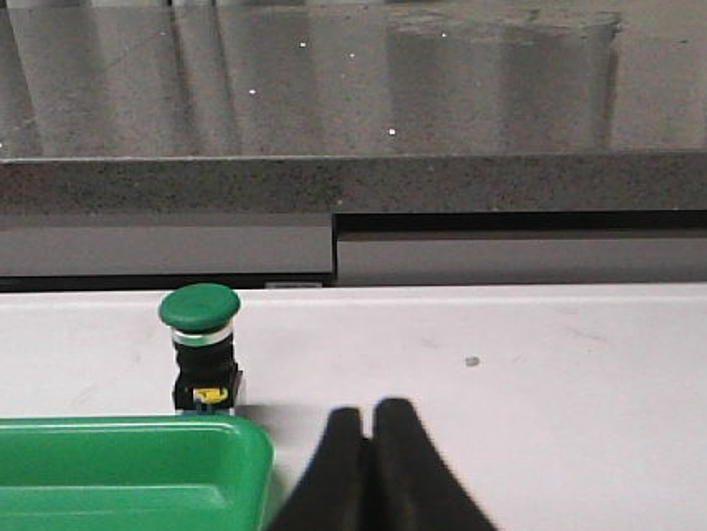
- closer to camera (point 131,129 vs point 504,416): Point 504,416
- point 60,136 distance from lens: 56.6 centimetres
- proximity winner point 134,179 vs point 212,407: Point 212,407
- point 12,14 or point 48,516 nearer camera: Point 48,516
